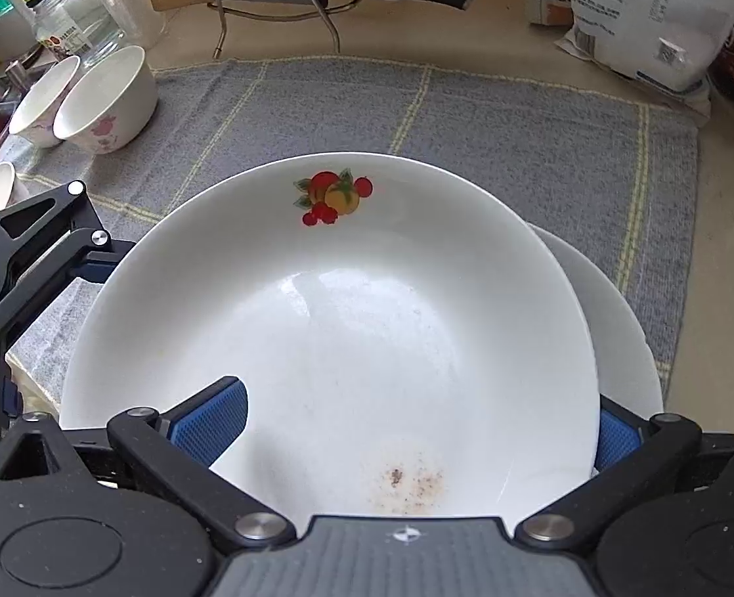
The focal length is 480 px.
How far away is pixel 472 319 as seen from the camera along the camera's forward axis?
0.142 m

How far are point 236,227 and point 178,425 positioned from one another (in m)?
0.087

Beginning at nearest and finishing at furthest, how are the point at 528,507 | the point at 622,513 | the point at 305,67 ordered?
the point at 622,513, the point at 528,507, the point at 305,67

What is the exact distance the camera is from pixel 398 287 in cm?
15.9

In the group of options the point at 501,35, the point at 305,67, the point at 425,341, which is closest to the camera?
the point at 425,341

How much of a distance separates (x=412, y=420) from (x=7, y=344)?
0.151 metres

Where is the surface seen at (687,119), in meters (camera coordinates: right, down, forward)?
(0.184, -0.102, 0.223)

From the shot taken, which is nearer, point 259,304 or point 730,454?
point 730,454

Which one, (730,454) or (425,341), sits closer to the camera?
(730,454)

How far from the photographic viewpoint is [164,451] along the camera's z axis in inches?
3.08

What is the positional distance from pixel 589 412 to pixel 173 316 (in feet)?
0.444

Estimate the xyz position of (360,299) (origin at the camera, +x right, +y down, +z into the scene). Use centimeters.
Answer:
(-0.2, 0.0, 16.2)

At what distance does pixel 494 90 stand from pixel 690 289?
0.557ft

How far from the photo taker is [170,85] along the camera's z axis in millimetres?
402

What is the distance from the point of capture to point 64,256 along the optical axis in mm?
164

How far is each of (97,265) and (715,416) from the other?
10.45 inches

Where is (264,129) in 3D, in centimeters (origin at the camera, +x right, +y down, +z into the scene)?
(-7.5, -11.9, 32.8)

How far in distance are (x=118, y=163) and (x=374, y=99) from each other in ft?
0.763

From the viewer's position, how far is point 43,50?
2.110ft

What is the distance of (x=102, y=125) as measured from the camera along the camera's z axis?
1.106 feet

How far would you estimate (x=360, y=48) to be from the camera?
1.103 ft

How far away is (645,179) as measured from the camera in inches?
8.78

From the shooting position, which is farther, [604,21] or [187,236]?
[604,21]
